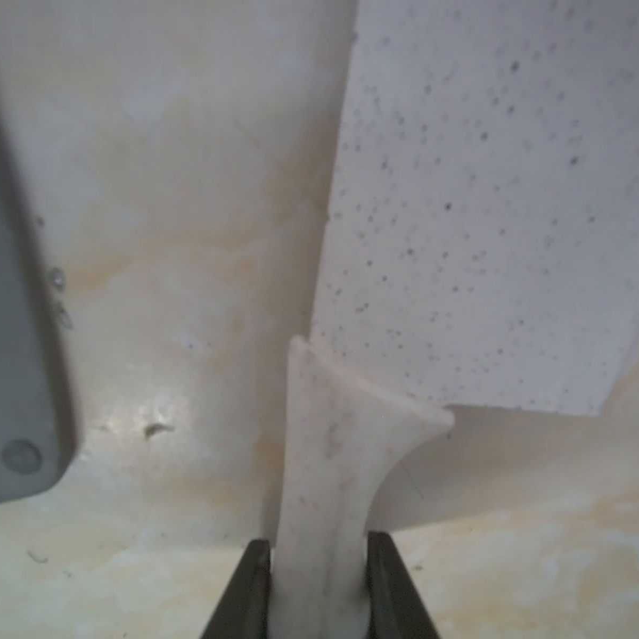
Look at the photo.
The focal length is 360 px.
How far off is the speckled blade from the hand's fingertips? Report lengths in cm. Use a full sentence. The gap from the gripper tips to the speckled blade is around 7.0 cm.
